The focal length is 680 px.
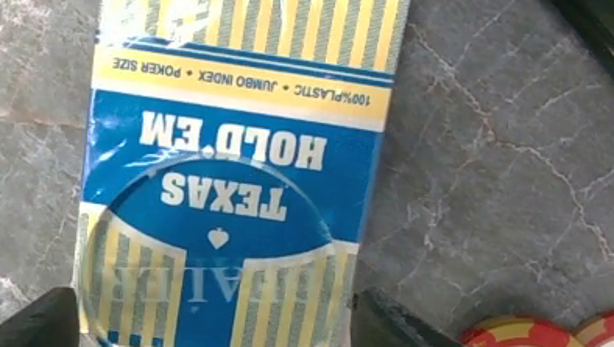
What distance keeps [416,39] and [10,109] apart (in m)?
0.102

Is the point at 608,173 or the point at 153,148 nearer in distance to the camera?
the point at 153,148

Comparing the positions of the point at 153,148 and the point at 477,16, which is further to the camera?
the point at 477,16

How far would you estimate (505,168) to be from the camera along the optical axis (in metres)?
0.177

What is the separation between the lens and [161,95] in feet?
0.477

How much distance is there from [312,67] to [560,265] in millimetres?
87

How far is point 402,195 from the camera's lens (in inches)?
6.93

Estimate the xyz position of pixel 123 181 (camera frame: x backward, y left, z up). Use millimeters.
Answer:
(-148, 41, -2)

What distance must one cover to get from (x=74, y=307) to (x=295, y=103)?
0.212ft

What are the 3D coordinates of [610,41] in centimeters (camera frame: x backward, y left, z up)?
(-15.9, -6.5, 2.8)

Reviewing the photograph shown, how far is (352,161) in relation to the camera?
15.2 centimetres

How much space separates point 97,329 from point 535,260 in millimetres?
113

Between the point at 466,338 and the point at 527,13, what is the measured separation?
81 millimetres

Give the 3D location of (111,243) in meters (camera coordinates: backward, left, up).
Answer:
(-0.149, 0.045, -0.016)

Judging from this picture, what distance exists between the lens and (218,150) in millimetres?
149

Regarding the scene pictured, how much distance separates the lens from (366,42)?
14.8 cm

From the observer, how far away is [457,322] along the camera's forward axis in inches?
7.22

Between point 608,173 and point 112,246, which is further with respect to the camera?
point 608,173

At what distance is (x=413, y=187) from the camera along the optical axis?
0.176m

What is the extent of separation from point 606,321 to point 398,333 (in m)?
0.095

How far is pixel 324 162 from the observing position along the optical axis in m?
0.151
